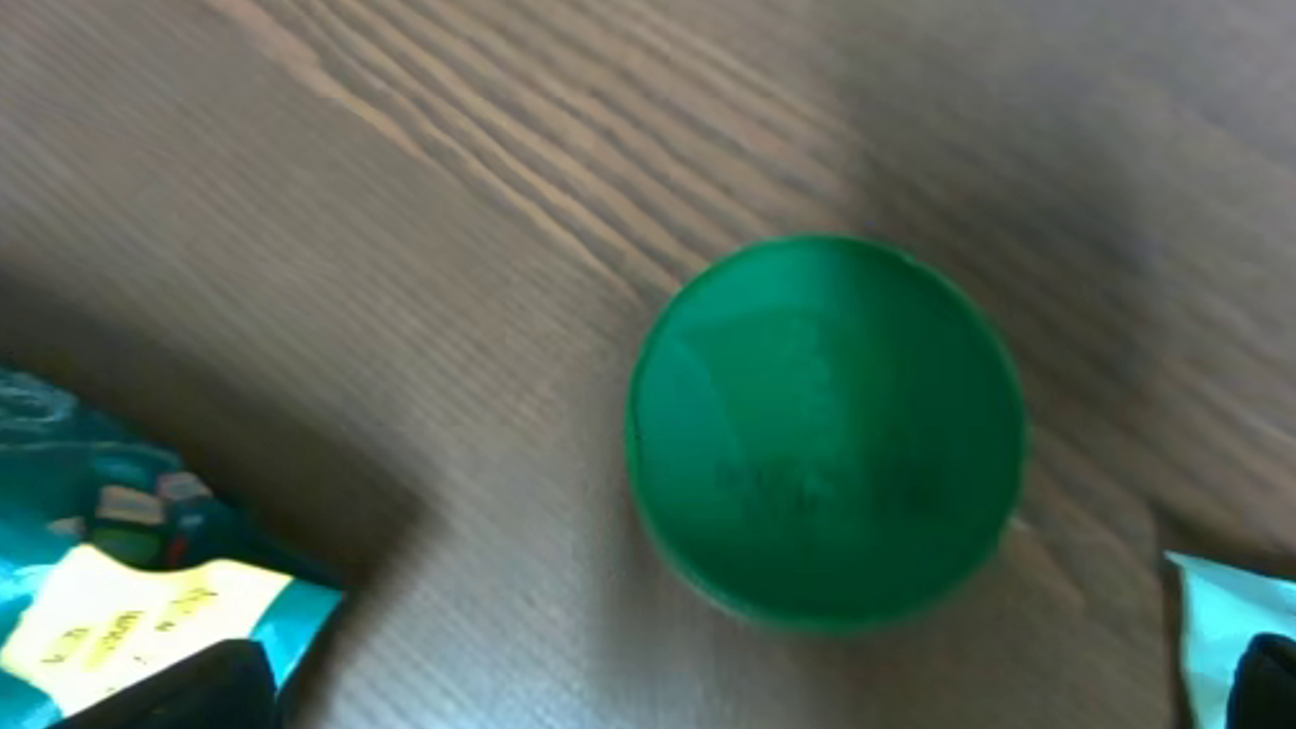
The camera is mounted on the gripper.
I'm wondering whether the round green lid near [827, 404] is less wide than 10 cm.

yes

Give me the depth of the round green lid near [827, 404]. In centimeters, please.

It's roughly 13.6 cm from the lens.

